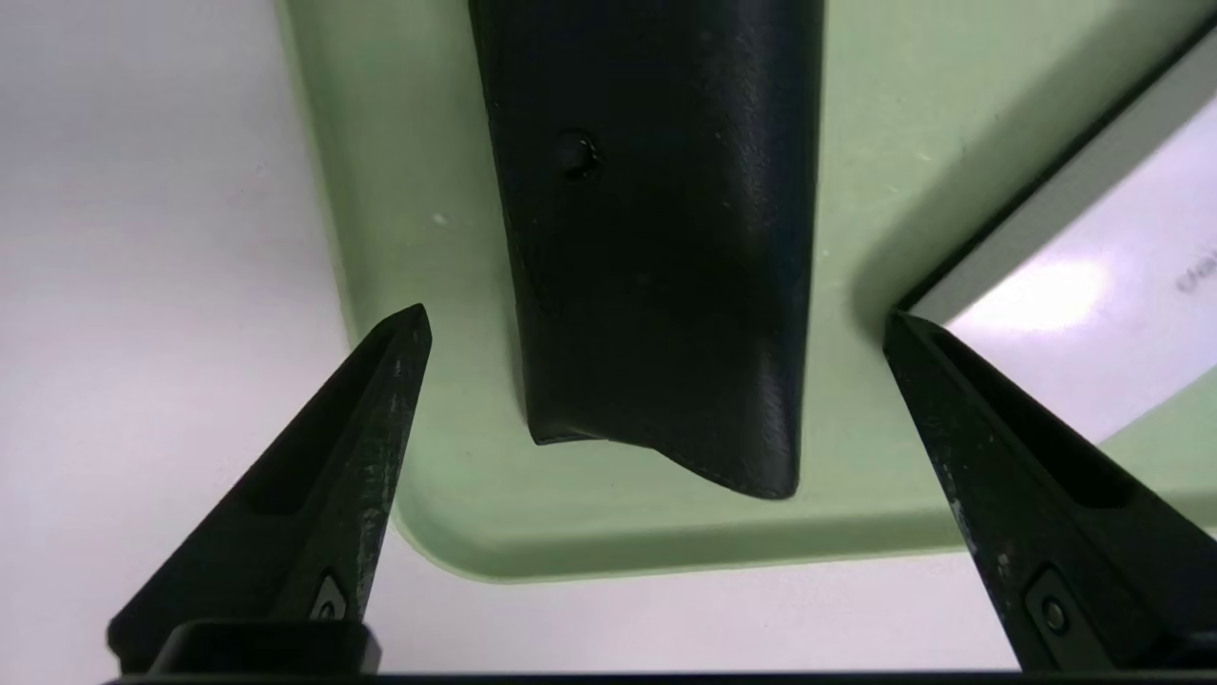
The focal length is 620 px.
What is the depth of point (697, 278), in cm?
12.7
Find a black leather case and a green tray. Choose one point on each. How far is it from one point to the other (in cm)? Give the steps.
Black leather case: pixel (652, 93), depth ≈ 11.3 cm
Green tray: pixel (970, 82), depth ≈ 14.9 cm
Gap across the image ≈ 8.3 cm
Depth gap = 14.9 − 11.3 = 3.6 cm
Total distance = √(gap across the image² + depth gap²) = √(8.3² + 3.6²) = 9.0 cm
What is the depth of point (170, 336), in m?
0.164
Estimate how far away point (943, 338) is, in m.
0.106
